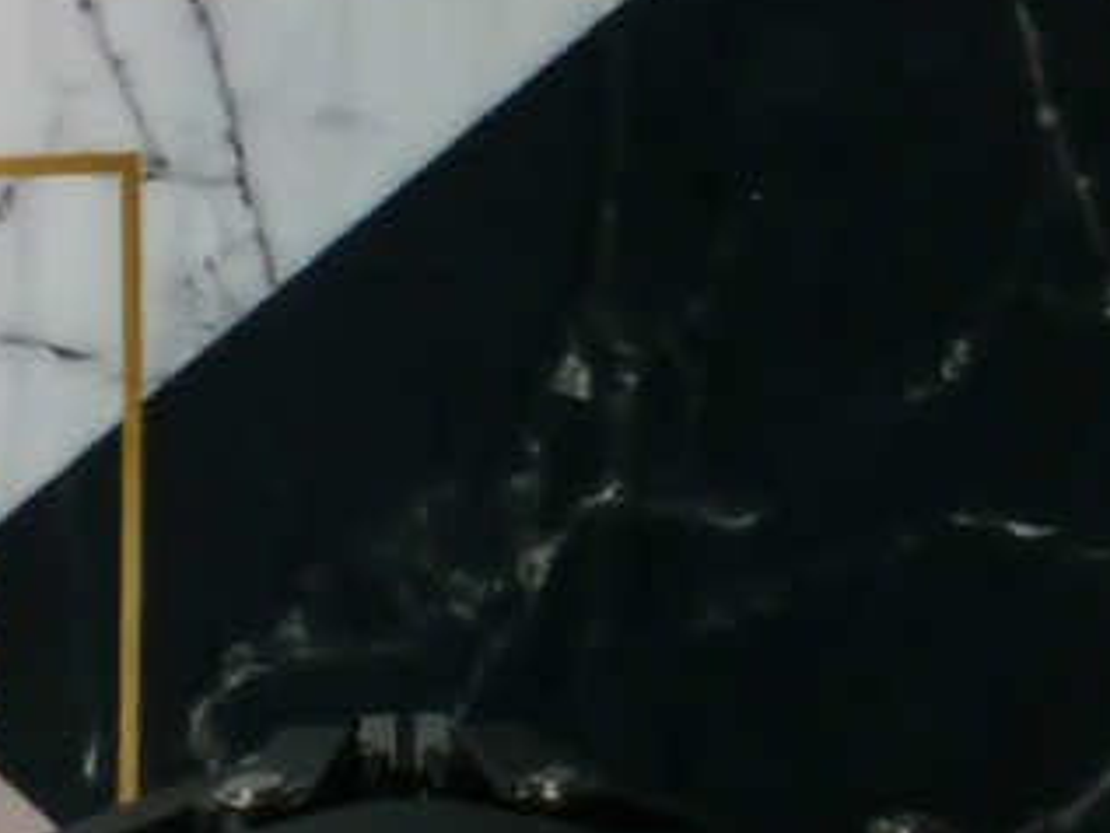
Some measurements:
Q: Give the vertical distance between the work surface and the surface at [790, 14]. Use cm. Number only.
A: 0.0
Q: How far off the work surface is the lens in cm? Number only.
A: 43.7
